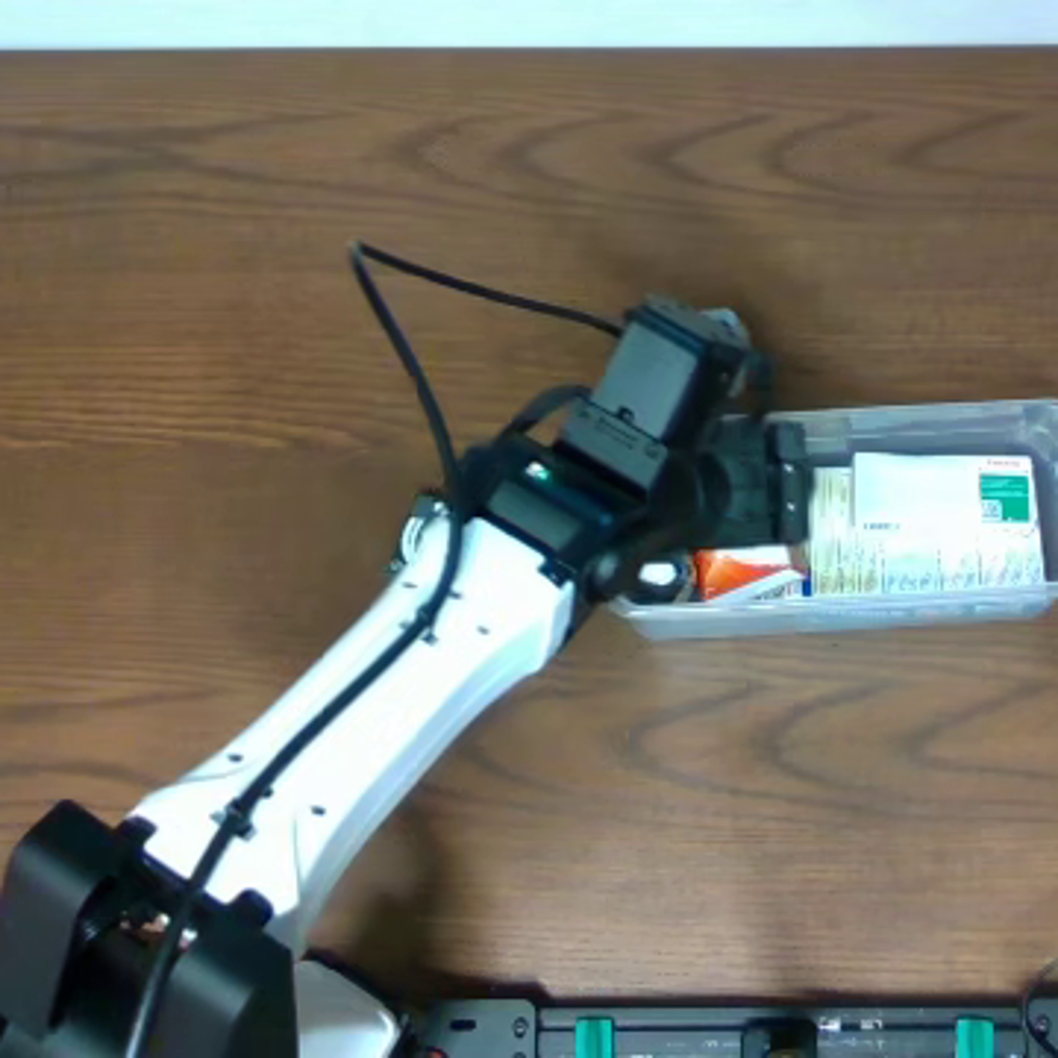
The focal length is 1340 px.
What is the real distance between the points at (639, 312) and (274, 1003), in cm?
31.1
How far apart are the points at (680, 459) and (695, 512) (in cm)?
2.8
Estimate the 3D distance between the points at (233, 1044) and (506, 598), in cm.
18.3
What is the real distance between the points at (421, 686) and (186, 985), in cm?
12.7
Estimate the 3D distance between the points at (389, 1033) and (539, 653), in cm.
26.3
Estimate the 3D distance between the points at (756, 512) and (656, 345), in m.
0.15
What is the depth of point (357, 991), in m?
0.69
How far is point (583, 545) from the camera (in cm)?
54.0
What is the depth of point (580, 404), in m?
0.60
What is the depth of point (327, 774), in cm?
45.5
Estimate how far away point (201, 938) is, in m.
0.41
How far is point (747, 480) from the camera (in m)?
0.70
